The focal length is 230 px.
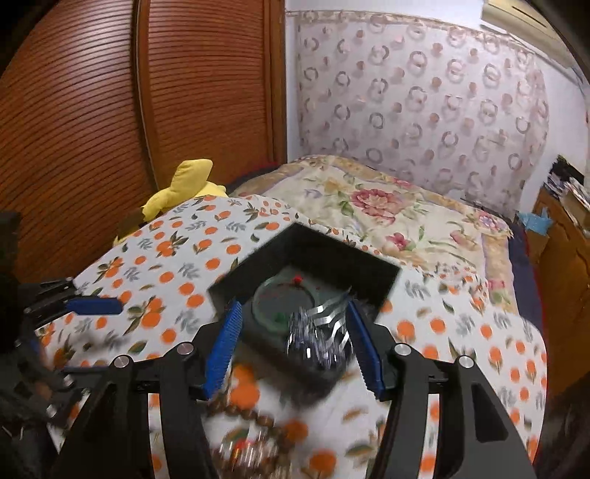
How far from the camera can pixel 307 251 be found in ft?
0.842

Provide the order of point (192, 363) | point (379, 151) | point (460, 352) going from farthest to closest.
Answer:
point (379, 151) → point (460, 352) → point (192, 363)

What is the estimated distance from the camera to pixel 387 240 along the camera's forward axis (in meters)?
0.765

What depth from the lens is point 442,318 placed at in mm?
211

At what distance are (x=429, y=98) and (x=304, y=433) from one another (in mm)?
2040

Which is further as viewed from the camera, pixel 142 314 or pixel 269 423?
pixel 142 314

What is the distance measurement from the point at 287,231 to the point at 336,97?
198.8cm

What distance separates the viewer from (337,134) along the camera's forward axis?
1.884m

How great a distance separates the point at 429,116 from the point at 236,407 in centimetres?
203.2

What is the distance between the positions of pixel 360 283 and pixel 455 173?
1.902 metres

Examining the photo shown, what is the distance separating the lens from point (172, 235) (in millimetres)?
339

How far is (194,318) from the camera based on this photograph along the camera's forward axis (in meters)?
0.222

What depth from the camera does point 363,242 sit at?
0.735 meters

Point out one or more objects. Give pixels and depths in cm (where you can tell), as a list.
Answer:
- green bangle (274, 303)
- jewelled hair comb (318, 331): 19.0 cm

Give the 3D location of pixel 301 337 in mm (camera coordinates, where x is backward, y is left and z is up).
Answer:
(-178, -6, -73)

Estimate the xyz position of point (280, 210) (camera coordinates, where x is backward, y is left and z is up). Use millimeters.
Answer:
(-706, 43, 122)

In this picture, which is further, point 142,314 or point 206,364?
point 142,314

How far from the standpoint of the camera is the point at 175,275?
0.889 feet
